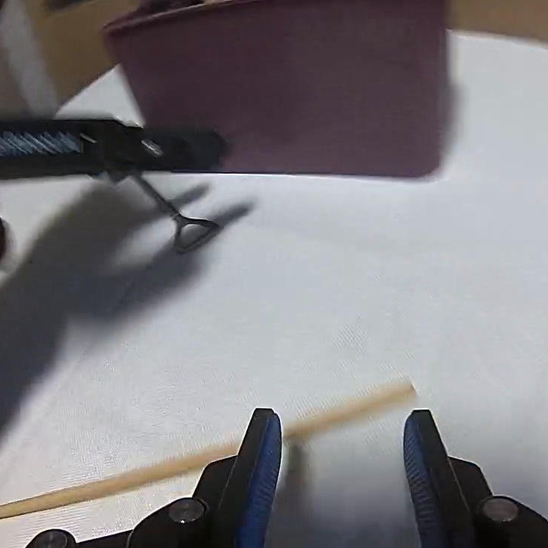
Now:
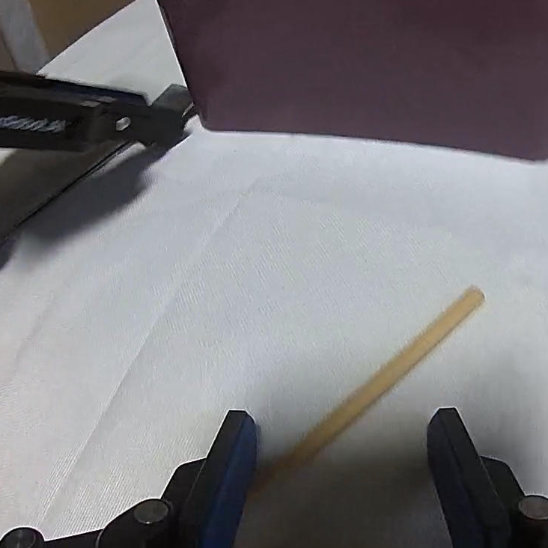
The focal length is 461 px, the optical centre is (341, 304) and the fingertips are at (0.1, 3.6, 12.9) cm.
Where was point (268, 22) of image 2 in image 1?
[200, 88]
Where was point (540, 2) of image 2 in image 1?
[402, 50]
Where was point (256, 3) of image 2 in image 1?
[190, 74]
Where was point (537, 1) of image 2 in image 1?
[400, 49]
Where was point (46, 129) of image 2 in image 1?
[51, 149]
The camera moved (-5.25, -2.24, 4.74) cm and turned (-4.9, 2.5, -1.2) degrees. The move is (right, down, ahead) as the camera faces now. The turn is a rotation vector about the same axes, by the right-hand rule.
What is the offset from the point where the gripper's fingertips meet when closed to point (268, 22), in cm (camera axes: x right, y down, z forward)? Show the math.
Same point in image 1: (200, 88)
Lens distortion: too large to triangulate
Depth ≈ 15.4 cm
Right of the camera ≈ -2.8 cm
Down from the camera ≈ -11.0 cm
From the fingertips = (right, down, depth) - fingertips = (-2.8, -11.0, 15.4) - (0.1, 3.6, 12.9) = (-2.9, -14.6, 2.5) cm
If I closed now, would that point be between the fingertips? no
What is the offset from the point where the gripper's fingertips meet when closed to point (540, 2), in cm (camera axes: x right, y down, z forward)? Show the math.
Same point in image 1: (402, 50)
Lens distortion: too large to triangulate
Depth ≈ 12.0 cm
Right of the camera ≈ 6.7 cm
Down from the camera ≈ -10.2 cm
From the fingertips = (right, down, depth) - fingertips = (6.7, -10.2, 12.0) - (0.1, 3.6, 12.9) = (6.6, -13.8, -0.9) cm
If I closed now, would that point be between the fingertips? no
